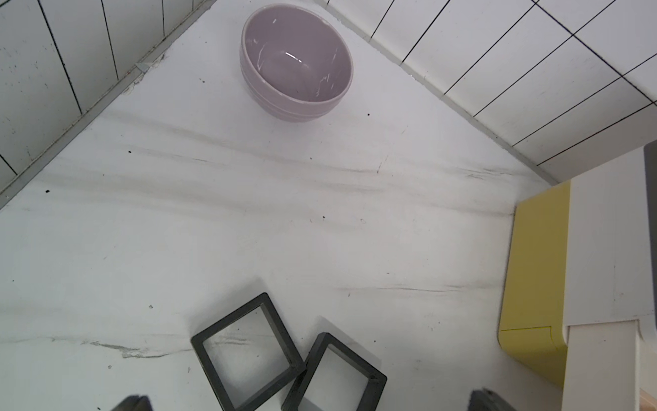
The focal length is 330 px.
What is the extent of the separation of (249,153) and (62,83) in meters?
0.172

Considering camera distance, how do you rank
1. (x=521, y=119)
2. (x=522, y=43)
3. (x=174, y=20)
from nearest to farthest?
(x=174, y=20) → (x=522, y=43) → (x=521, y=119)

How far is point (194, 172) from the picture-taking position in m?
0.305

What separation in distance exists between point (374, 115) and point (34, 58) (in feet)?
1.109

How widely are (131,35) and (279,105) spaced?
178mm

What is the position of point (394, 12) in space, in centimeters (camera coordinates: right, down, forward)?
(8.7, -24.4, 47.1)

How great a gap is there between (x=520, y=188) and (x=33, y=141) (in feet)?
1.881

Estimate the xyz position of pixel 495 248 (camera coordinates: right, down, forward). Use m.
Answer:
(0.204, 0.050, 0.435)

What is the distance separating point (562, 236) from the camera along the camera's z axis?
38.7 centimetres

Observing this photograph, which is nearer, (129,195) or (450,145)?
(129,195)

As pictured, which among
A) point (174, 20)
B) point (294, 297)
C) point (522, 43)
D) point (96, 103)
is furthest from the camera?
point (522, 43)

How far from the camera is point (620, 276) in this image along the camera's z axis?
1.020ft

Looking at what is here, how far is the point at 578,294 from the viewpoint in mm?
334

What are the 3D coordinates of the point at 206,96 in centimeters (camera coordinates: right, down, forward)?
(-12.6, -10.5, 33.8)

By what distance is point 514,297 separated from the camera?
0.398 metres

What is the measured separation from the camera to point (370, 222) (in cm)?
36.9

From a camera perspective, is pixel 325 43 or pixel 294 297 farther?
pixel 325 43

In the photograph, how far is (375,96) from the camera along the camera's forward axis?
0.440 m

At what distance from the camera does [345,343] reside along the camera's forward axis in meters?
0.312

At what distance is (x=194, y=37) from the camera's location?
0.357 m

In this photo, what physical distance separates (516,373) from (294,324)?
26.0 cm

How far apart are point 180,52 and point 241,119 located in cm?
9.3

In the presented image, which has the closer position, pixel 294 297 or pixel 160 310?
pixel 160 310
